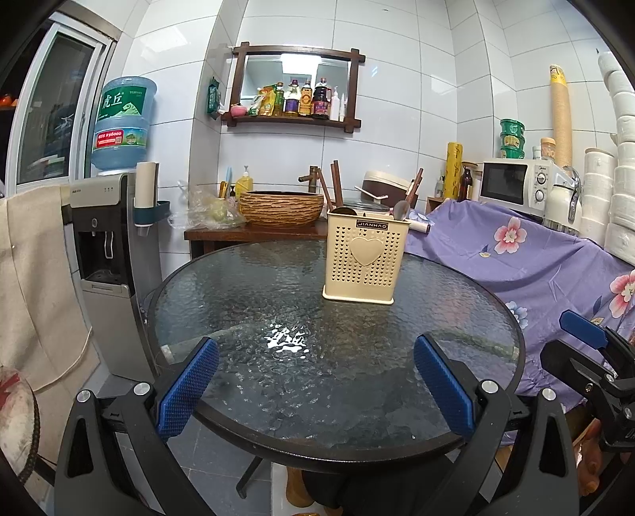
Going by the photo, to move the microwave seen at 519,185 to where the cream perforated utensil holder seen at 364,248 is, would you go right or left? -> left
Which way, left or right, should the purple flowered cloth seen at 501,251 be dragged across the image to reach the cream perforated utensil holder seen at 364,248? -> left
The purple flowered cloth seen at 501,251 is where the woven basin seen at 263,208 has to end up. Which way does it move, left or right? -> right
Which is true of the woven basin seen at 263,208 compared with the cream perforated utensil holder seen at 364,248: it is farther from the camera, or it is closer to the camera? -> farther
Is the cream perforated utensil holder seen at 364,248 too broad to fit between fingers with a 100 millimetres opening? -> Yes
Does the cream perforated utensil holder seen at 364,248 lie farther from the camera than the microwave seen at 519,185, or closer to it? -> closer
